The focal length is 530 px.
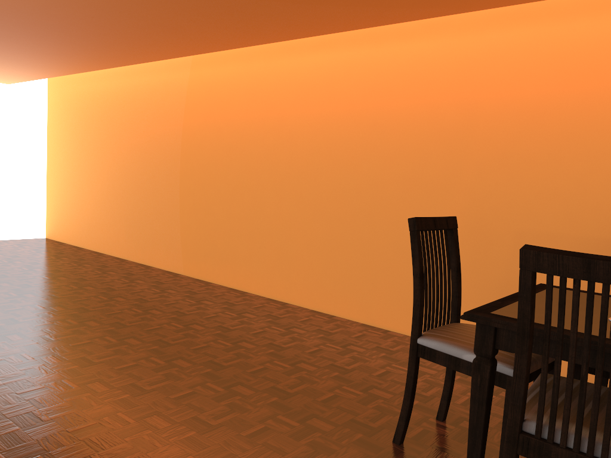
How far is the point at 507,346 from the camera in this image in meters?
1.41

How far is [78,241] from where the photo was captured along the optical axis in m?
5.76

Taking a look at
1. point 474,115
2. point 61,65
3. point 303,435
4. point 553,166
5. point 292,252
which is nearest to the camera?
point 303,435

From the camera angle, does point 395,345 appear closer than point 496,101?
No

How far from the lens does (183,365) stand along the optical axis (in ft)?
8.12

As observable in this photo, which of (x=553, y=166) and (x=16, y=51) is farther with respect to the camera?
(x=16, y=51)

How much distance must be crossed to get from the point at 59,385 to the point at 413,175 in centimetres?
213

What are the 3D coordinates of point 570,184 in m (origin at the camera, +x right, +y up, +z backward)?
(1.29, 0.22, -2.58)

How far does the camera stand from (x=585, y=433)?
1.12 metres

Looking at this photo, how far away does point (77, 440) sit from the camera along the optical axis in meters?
1.75

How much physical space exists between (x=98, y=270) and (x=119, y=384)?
2561 millimetres

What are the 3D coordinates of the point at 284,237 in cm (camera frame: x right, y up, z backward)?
(-15, -6, -380)

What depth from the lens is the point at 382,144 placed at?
3.25 meters

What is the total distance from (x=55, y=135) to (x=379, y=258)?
14.6ft

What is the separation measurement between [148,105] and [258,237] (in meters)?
1.81

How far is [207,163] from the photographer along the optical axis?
432cm

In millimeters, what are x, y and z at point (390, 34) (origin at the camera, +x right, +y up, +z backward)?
(512, 1170, -3188)

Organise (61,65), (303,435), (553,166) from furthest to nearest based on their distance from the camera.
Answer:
(61,65) > (553,166) > (303,435)

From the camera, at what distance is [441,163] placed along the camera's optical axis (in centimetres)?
301

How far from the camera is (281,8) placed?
2556mm

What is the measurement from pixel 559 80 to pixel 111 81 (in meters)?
4.16

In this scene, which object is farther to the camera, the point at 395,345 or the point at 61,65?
the point at 61,65

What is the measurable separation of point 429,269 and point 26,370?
1.78 metres
